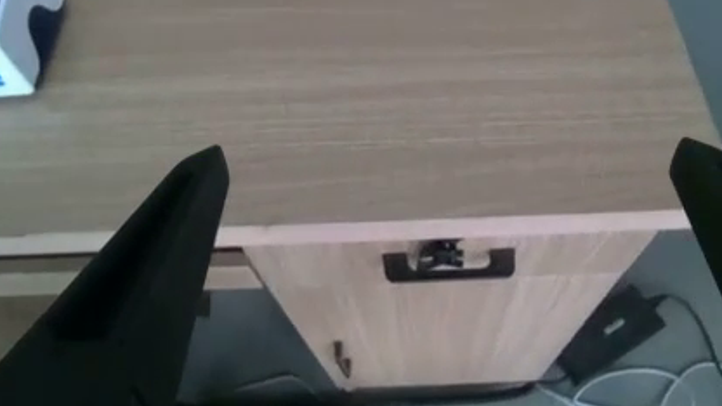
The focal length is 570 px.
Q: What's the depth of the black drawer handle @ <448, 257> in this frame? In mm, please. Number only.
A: 429
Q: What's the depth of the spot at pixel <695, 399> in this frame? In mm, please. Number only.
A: 981
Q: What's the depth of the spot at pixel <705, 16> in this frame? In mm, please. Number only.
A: 1446
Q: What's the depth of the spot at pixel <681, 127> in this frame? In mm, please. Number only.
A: 404
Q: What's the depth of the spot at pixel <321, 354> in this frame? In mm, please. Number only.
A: 748
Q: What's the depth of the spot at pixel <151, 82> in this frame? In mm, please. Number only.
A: 461
